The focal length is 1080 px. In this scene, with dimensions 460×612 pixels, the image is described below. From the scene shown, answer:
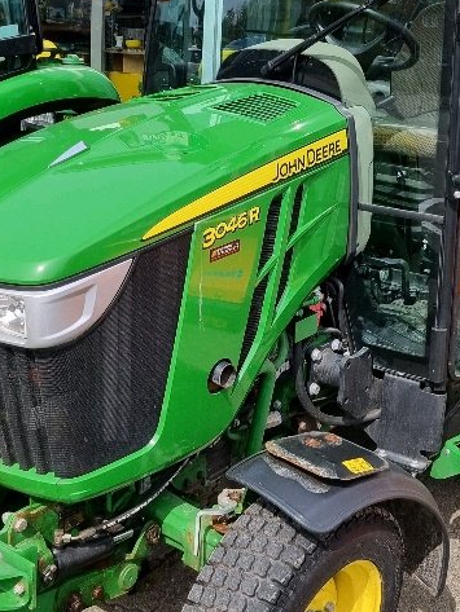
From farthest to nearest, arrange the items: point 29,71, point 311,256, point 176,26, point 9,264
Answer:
point 29,71 > point 176,26 > point 311,256 > point 9,264

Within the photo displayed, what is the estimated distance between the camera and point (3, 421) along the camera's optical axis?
2508mm

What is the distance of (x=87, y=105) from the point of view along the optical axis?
4528 millimetres

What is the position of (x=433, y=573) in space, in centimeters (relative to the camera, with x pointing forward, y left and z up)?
(323, -60, -79)

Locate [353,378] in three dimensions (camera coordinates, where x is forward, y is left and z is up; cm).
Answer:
(301, -34, -20)

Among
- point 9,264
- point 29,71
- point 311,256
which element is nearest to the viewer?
point 9,264

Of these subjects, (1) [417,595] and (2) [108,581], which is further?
(1) [417,595]

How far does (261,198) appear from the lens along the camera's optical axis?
266 centimetres

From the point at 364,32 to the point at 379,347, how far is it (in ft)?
2.96

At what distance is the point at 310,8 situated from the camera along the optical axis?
3114 millimetres

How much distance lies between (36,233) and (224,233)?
0.45m

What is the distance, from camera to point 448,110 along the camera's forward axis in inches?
112

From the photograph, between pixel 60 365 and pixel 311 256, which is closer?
pixel 60 365

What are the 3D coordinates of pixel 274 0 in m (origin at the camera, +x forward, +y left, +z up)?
(3.18, -0.13, 0.91)

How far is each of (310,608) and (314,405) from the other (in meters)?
0.65

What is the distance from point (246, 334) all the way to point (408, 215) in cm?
59

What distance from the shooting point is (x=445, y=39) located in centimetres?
286

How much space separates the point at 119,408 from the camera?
249 centimetres

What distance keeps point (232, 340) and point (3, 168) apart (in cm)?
73

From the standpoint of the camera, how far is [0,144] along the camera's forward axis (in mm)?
4319

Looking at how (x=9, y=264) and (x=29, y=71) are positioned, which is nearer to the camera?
(x=9, y=264)

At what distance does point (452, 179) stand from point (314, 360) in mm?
633

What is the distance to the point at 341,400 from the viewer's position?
3013 millimetres
